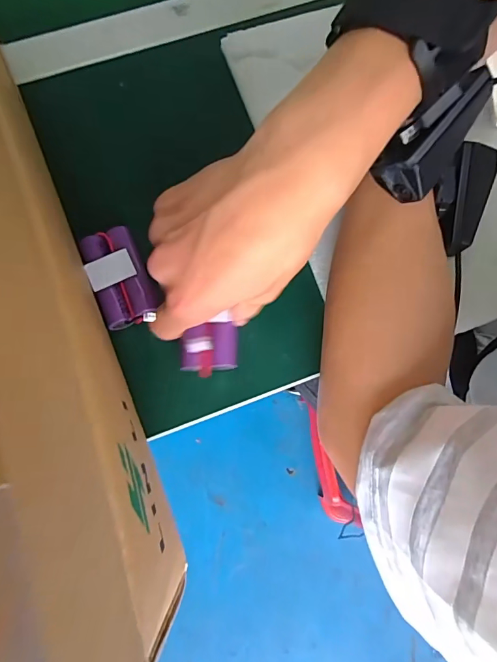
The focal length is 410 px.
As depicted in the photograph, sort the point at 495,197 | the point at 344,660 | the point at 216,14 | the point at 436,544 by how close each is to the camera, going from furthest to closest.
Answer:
1. the point at 344,660
2. the point at 216,14
3. the point at 495,197
4. the point at 436,544

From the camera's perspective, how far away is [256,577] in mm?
913

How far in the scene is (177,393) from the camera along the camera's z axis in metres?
0.277

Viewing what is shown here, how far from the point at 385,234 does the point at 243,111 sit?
0.174 metres

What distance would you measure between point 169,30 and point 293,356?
0.290 m

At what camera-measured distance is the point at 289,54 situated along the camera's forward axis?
0.320 m

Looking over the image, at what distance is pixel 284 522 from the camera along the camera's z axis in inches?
38.07

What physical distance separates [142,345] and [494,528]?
22.0 centimetres

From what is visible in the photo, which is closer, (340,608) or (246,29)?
(246,29)

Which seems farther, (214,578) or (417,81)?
(214,578)

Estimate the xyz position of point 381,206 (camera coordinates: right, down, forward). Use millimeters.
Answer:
(76, -71, 232)

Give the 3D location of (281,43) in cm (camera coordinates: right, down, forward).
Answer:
(2.6, -22.7, 32.2)

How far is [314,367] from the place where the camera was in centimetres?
27.9

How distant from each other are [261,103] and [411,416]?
0.875 feet

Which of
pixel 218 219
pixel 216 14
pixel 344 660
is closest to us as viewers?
pixel 218 219

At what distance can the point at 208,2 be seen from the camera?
0.345 metres

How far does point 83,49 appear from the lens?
336 mm

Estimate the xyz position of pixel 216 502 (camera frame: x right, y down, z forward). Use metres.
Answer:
(-0.074, 0.402, 0.953)

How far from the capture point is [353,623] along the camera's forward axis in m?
0.908

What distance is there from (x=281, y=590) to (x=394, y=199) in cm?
95.0

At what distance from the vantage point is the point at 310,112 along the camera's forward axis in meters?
0.171

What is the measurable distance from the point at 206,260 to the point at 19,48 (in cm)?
29.0
